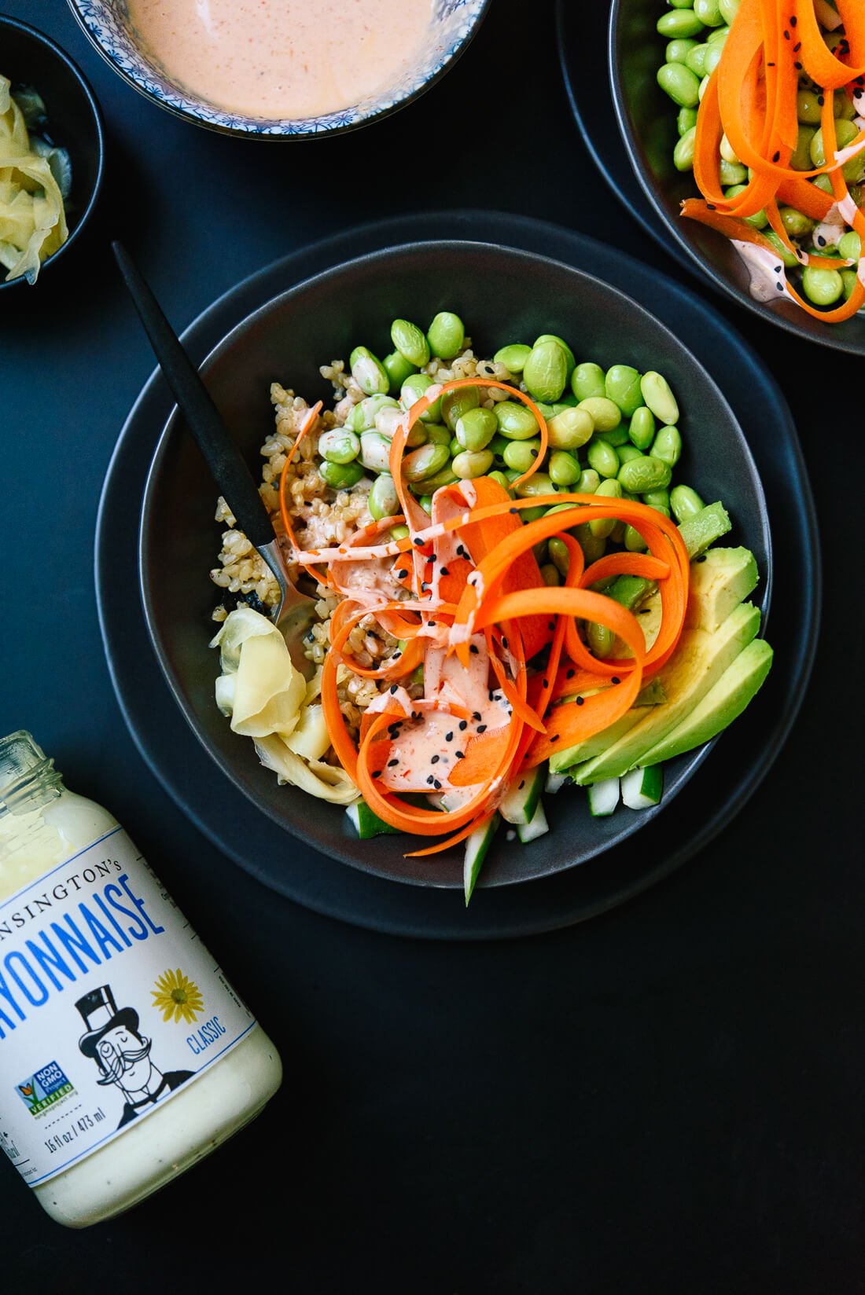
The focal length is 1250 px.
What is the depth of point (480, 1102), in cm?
49.9
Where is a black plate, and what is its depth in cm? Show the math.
Position in the image: (563, 886)
Edge pixels: (153, 767), (802, 477)
Span in the image = sqrt((802 - 153)**2 + (767 - 477)**2) = 711 px
Physical span ~ 26.3 cm
Distance = focal length * physical span / span in the image = 1250 * 26.3 / 711 = 46.2 cm
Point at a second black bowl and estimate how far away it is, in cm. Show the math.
Position in the image: (296, 361)
Edge pixels: (255, 801), (535, 258)
Span in the image = sqrt((535 - 255)**2 + (801 - 258)**2) = 611 px
Physical span ~ 21.9 cm
Distance = focal length * physical span / span in the image = 1250 * 21.9 / 611 = 44.8 cm
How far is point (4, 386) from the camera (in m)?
0.483
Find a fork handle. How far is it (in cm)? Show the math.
Position in the image: (197, 408)
Edge pixels: (114, 242), (265, 543)
Span in the image = sqrt((265 - 114)**2 + (543 - 242)**2) = 337 px
Physical span ~ 11.5 cm
Distance = focal length * physical span / span in the image = 1250 * 11.5 / 337 = 42.7 cm
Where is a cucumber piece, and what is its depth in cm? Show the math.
Position in the image: (476, 853)
Edge pixels: (465, 907), (495, 813)
Span in the image = sqrt((495 - 465)**2 + (907 - 813)**2) = 99 px
Physical span ~ 3.4 cm
Distance = focal length * physical span / span in the image = 1250 * 3.4 / 99 = 42.9 cm
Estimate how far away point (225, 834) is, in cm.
46.2
